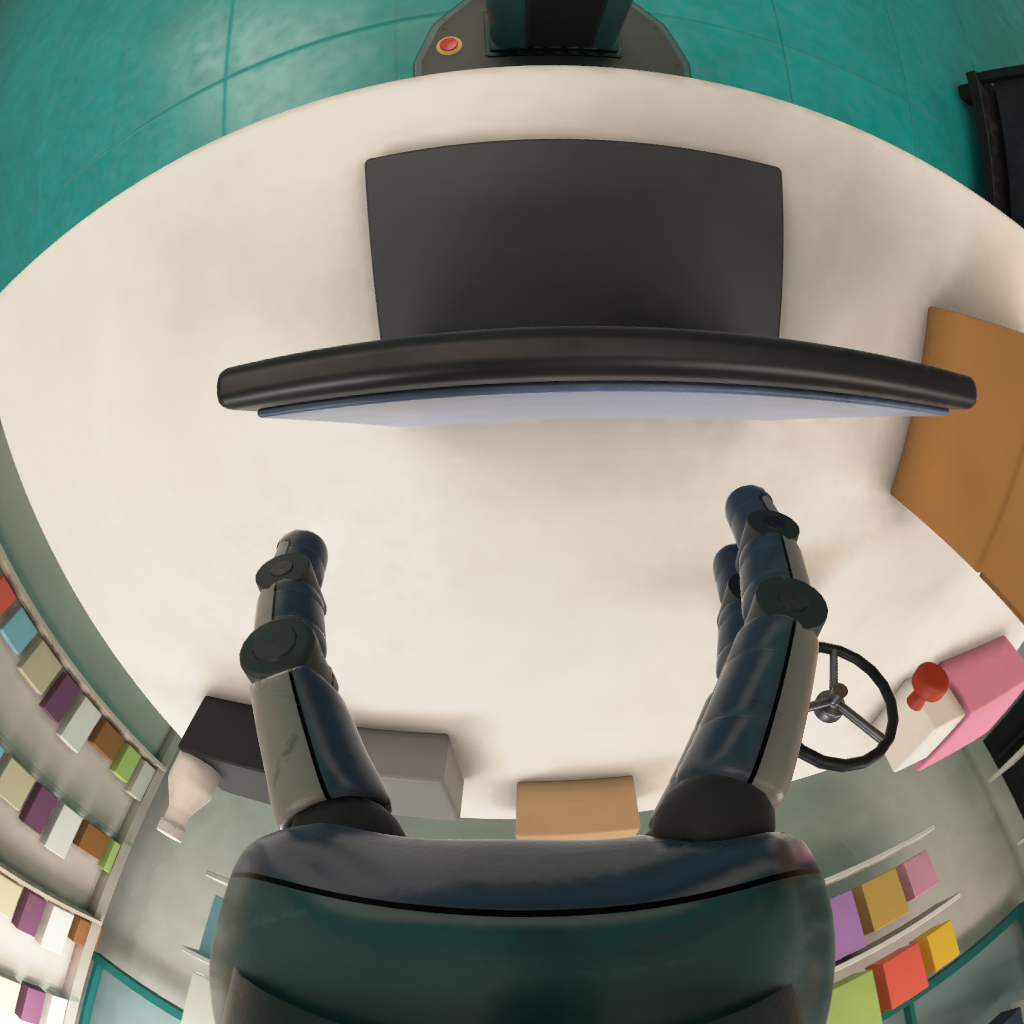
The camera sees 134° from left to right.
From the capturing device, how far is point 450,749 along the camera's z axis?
47.7 centimetres

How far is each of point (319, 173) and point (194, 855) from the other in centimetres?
327.6

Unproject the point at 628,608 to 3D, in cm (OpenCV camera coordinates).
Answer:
(10.3, 8.6, 37.2)

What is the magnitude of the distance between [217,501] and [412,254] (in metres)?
0.270

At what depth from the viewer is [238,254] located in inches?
8.95

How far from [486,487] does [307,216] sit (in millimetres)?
232

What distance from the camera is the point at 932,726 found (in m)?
0.373

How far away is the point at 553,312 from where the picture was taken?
23.7 cm

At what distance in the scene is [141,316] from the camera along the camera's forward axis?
24.2 cm

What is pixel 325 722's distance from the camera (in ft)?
0.201

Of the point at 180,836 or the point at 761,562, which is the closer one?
the point at 761,562

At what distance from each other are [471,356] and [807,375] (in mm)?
89

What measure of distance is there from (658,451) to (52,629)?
2.766 metres

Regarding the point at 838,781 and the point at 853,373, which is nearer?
the point at 853,373

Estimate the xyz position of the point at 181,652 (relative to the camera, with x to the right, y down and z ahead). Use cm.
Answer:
(-44.2, 18.8, 44.6)

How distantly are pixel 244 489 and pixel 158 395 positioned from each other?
118 mm

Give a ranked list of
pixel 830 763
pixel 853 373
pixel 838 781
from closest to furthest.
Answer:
pixel 853 373 → pixel 830 763 → pixel 838 781

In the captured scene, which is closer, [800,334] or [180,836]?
[800,334]

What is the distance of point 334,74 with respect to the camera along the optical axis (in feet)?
2.034

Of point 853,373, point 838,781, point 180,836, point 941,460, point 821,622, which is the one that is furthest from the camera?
point 838,781

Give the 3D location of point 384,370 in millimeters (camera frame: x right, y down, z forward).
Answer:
(-31, -34, 99)

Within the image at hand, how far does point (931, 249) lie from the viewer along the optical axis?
0.191m

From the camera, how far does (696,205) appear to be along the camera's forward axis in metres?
0.198
